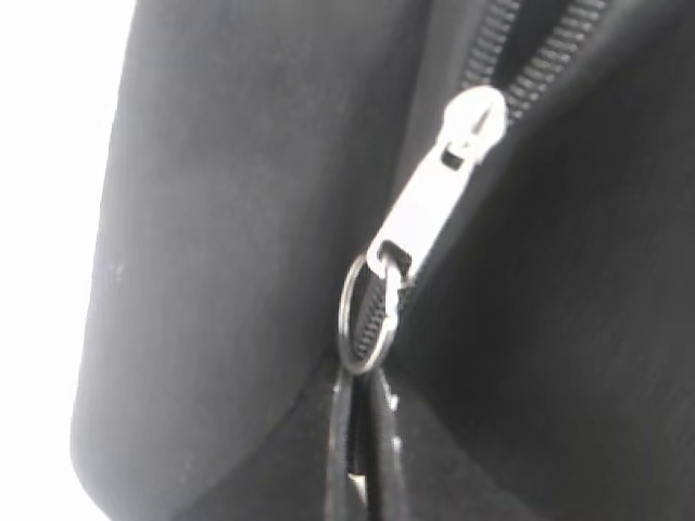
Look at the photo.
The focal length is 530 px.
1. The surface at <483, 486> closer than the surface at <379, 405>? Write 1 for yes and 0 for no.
1
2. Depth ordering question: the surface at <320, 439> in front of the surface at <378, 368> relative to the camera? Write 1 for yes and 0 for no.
1
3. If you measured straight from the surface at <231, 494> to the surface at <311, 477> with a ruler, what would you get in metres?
0.010 metres.
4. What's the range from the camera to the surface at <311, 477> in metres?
0.070 metres.
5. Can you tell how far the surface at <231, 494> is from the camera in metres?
0.066 metres.
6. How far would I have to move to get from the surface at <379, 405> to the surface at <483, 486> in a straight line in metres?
0.025 metres.
